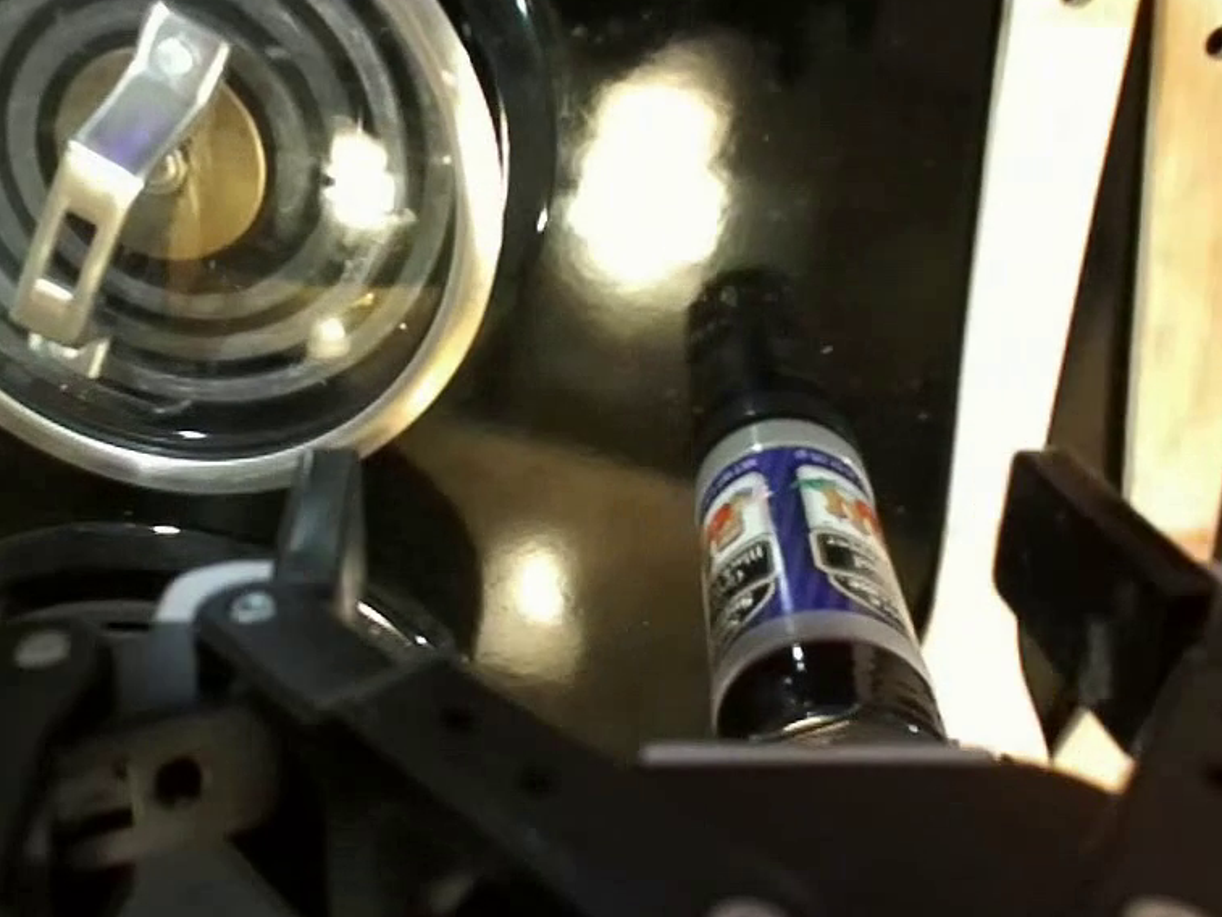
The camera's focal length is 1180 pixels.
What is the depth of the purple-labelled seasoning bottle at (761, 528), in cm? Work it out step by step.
Actual size ~ 4.3 cm
Opposite edges: (701, 547), (873, 495)
Size in pixels = sqrt((873 - 701)**2 + (547 - 495)**2) = 180 px
Depth = focal length * actual size / size in pixels = 1180 * 4.3 / 180 = 28.2 cm
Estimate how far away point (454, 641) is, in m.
0.36
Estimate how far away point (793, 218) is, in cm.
29.0
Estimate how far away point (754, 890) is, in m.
0.07
